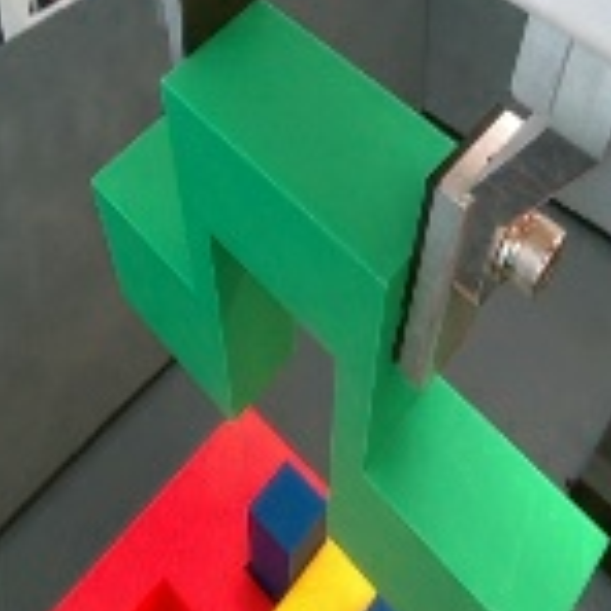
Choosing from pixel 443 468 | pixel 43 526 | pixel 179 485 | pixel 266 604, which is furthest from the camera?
pixel 43 526

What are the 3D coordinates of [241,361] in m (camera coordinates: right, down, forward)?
(-0.021, 0.014, 0.213)

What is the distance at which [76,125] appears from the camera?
0.464 metres

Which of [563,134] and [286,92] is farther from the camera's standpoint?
[286,92]

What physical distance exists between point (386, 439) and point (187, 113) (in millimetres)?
81

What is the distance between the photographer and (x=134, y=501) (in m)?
0.443

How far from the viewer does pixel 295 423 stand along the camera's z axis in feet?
1.588

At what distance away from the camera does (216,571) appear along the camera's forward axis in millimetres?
363

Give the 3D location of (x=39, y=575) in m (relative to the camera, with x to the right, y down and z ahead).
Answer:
(-0.176, 0.134, 0.410)

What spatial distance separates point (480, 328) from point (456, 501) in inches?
15.37

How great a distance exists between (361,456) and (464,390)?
1.180 feet

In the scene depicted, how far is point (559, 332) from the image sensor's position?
545mm

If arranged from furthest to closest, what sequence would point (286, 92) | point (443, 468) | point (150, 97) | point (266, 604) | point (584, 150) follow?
point (150, 97) > point (266, 604) > point (443, 468) > point (286, 92) > point (584, 150)

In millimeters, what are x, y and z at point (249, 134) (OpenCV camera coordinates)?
(-12, -28, 144)

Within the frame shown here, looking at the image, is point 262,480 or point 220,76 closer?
point 220,76

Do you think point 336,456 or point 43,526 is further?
point 43,526

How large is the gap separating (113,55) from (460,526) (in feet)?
1.342

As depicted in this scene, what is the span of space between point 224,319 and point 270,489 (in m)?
0.151

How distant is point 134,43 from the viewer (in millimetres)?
492

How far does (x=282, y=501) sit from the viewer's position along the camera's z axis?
1.069ft

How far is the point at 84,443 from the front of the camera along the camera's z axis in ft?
1.527

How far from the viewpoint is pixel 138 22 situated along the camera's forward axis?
19.48 inches

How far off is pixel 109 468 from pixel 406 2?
454 millimetres
